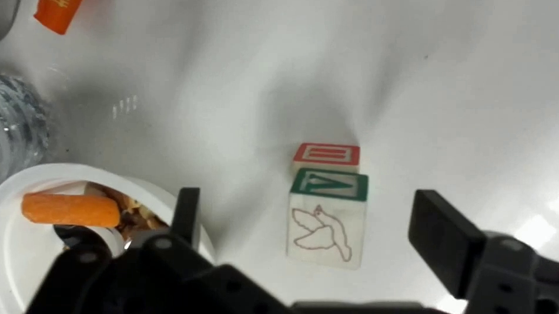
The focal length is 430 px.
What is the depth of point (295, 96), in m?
0.21
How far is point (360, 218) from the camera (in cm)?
16.3
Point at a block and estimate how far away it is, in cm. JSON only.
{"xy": [329, 192], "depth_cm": 17.0}
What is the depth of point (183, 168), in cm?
24.8
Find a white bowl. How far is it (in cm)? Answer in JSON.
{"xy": [18, 245], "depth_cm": 25.6}
